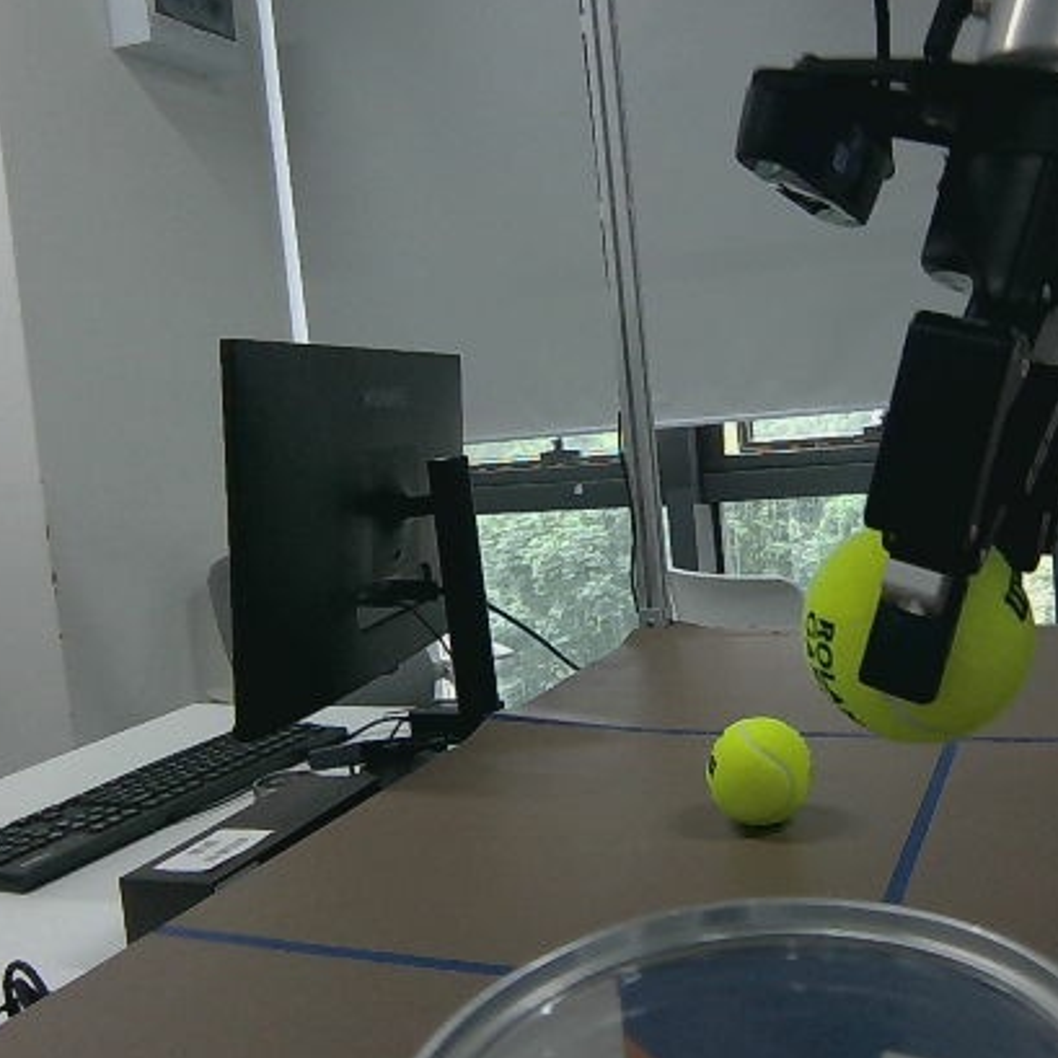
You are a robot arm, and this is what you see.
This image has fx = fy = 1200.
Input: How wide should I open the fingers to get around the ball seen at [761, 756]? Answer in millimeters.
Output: About 65 mm
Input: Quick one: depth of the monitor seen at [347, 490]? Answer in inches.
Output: About 43.1 in
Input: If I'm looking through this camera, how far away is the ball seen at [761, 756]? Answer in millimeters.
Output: About 745 mm
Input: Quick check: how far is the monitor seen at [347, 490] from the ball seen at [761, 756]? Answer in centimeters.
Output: About 51.9 cm
